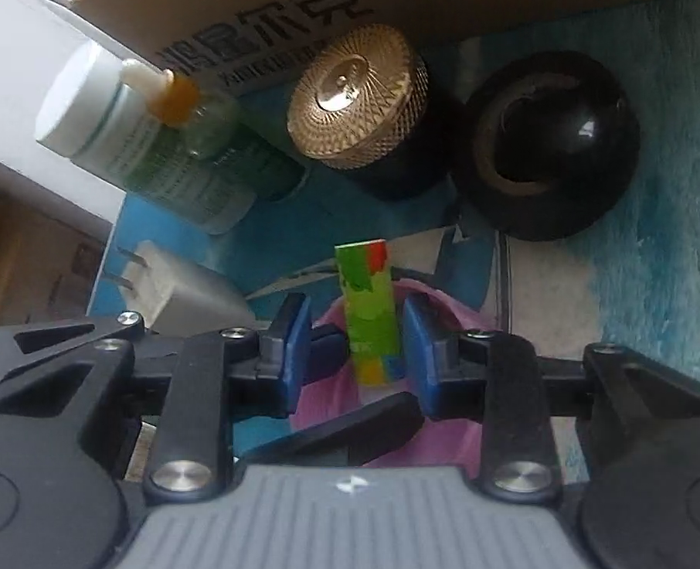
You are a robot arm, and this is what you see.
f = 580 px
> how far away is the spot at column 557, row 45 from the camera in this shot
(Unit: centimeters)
19.6 centimeters
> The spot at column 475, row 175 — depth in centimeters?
19.0 centimeters
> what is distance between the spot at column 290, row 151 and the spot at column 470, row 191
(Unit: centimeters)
10.2 centimeters
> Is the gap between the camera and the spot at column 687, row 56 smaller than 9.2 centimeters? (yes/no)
No
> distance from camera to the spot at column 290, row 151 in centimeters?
26.2 centimeters
